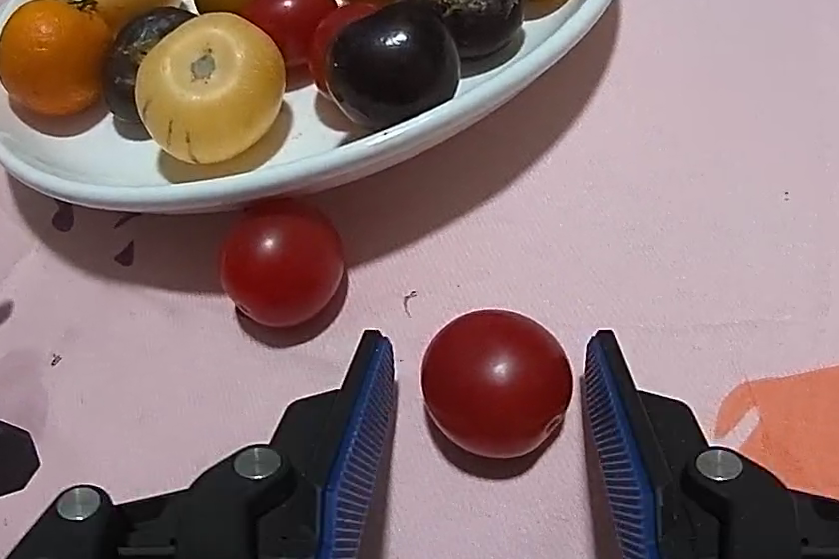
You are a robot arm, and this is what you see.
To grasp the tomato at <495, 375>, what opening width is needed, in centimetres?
2.9cm
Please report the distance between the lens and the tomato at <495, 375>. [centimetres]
10.9cm
